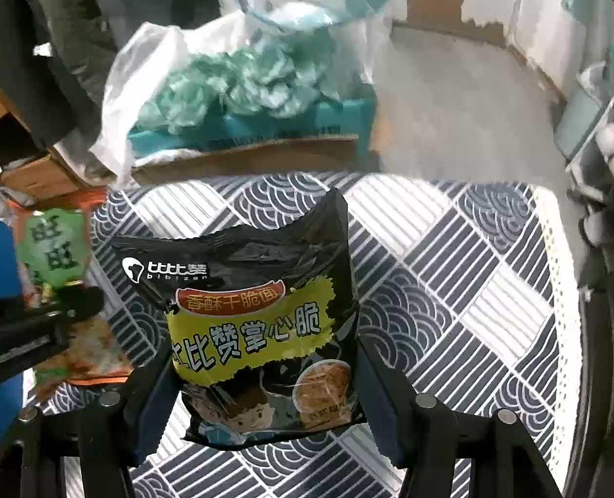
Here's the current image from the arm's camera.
d(the green plastic bag @ [232, 92], the point at [469, 364]) (millimetres):
375
line length the cloth @ [451, 301] to the point at [165, 114] (millimetres):
340
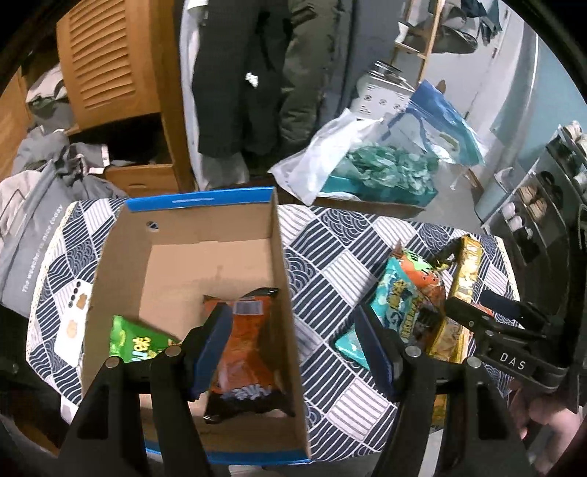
d(the cardboard box @ [191, 272], the orange snack bag @ [250, 345]) (millimetres):
167
line length the table @ [330, 264] to the green snack bag @ [136, 339] (millimetres):
290
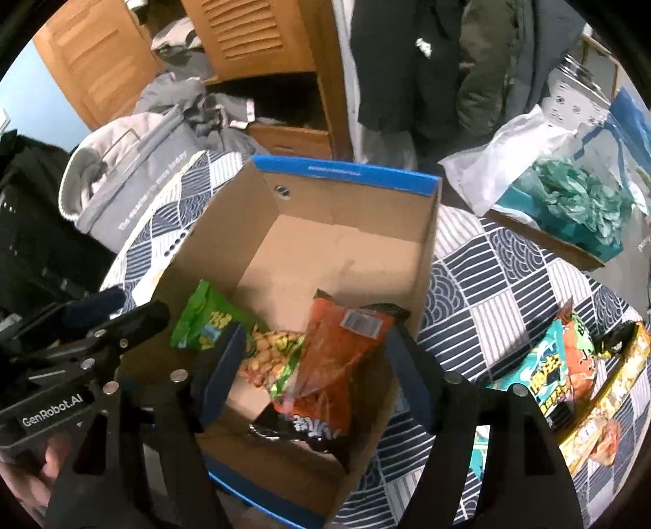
d(the point at [204, 198], the tablecloth @ [501, 285]) (millimetres):
495
line length the point at [132, 178] to the orange bag @ [338, 358] (millimetres):
512
